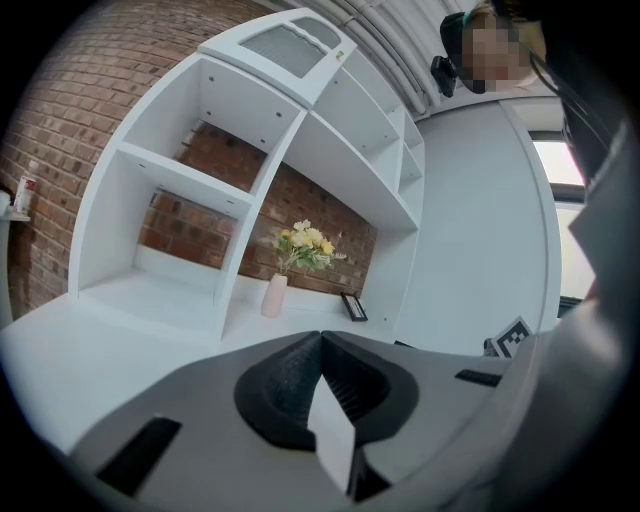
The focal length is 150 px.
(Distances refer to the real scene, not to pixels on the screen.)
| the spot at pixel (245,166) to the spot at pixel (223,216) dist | 8 inches |
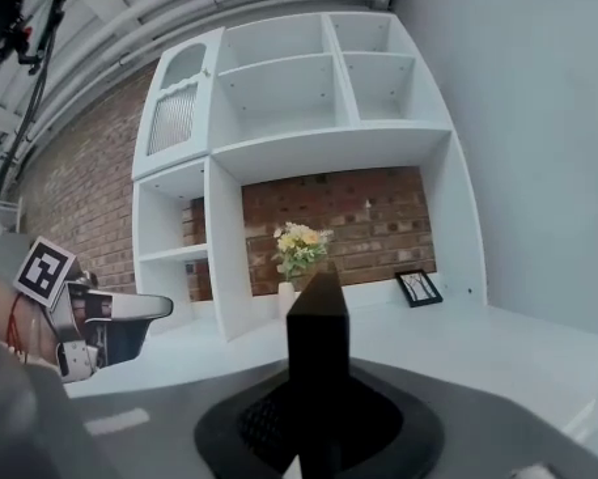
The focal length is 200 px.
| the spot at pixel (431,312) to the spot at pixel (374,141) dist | 20 inches |
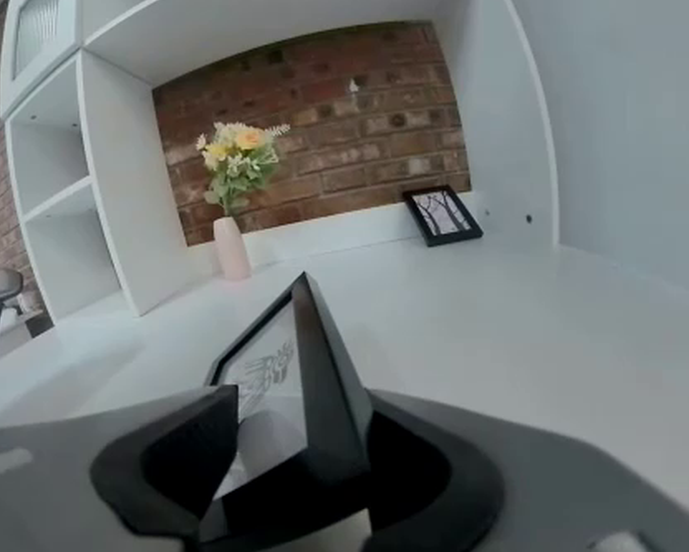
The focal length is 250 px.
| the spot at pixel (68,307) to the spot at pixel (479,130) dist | 38 inches |
